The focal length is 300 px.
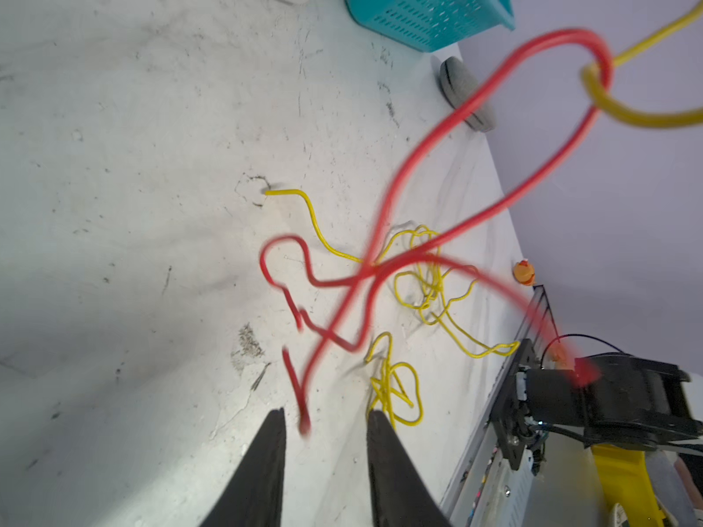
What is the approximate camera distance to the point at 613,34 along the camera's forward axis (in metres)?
0.517

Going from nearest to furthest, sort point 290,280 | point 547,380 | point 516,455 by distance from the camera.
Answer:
1. point 290,280
2. point 516,455
3. point 547,380

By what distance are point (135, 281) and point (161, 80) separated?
0.100 m

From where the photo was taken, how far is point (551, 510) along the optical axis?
43.1 centimetres

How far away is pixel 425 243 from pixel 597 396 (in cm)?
24.9

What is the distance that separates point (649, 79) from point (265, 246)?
0.679 metres

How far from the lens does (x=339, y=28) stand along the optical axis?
28.4 centimetres

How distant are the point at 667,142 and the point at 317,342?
0.669 m

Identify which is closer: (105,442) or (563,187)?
(105,442)

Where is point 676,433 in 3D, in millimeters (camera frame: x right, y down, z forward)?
(306, 150, 307)

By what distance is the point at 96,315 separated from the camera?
4.37 inches

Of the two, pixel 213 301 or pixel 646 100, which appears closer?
pixel 213 301

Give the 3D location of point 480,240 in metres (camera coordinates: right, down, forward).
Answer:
(0.187, -0.031, 0.450)

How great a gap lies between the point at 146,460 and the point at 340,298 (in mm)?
133

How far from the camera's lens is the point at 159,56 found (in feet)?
0.488

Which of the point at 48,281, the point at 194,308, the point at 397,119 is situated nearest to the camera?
the point at 48,281

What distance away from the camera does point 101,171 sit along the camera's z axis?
4.75 inches

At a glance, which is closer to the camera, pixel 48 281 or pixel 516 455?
pixel 48 281

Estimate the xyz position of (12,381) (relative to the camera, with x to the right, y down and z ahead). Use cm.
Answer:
(-11.4, 3.7, 9.2)

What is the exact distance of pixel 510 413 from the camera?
37.9 centimetres

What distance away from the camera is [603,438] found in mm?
335

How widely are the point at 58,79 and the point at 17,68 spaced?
0.012 metres

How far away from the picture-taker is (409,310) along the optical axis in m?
0.276
